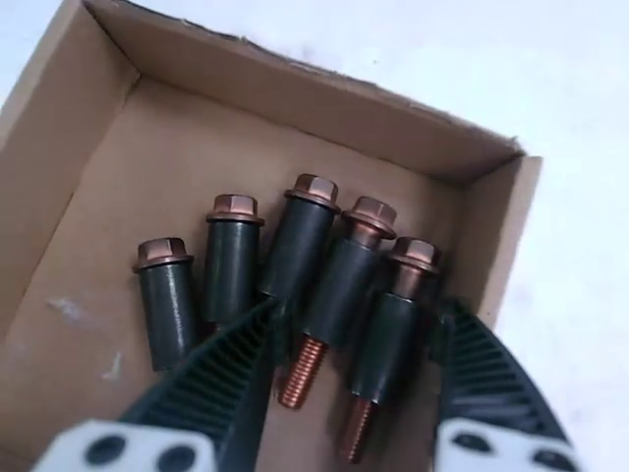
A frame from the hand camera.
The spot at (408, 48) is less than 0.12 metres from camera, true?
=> No.
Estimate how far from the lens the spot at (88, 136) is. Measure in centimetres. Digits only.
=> 16.6
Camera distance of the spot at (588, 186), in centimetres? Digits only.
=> 16.9
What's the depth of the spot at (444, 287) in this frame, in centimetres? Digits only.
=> 15.9
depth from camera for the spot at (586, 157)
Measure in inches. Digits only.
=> 6.7
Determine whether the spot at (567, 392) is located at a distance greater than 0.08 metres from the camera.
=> Yes.
